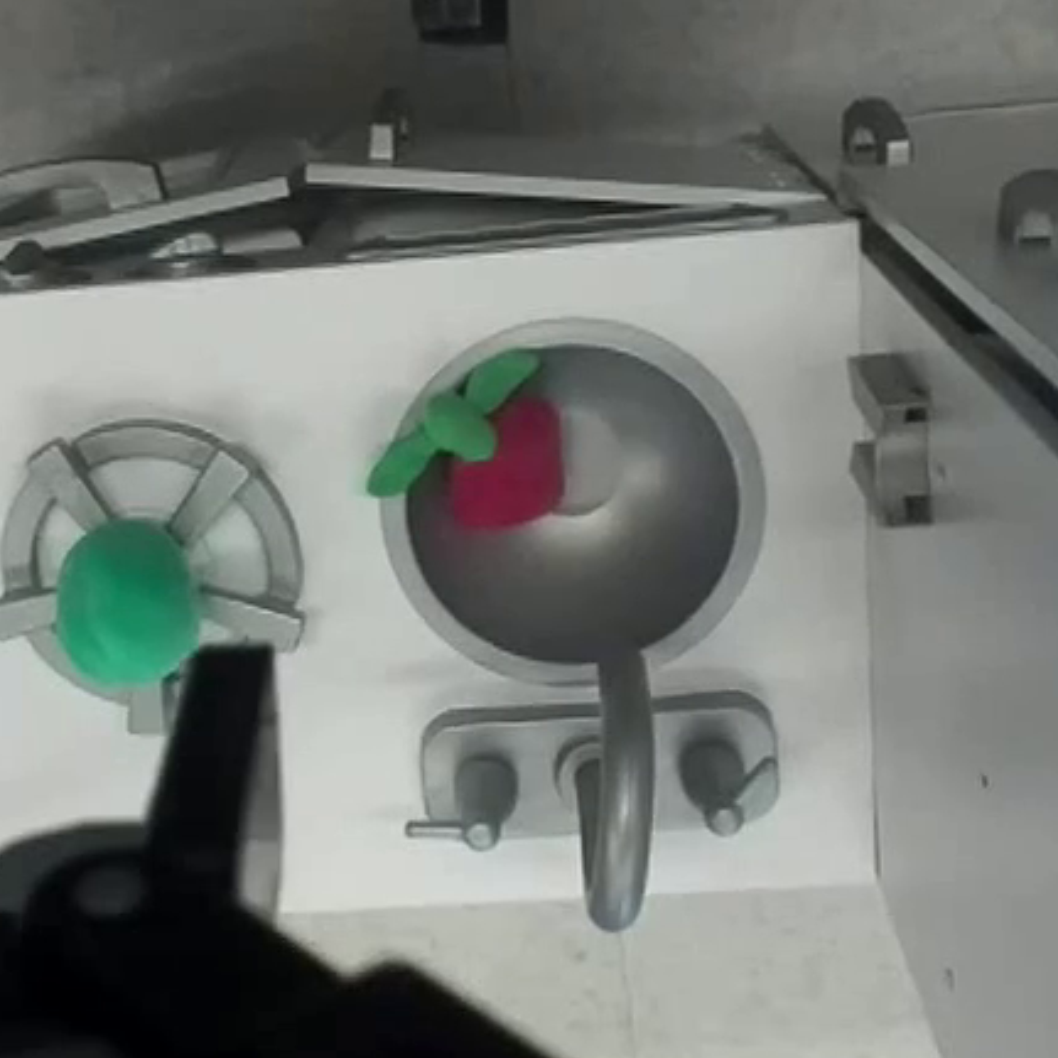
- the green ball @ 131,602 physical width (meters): 0.056
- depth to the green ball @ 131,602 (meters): 0.713
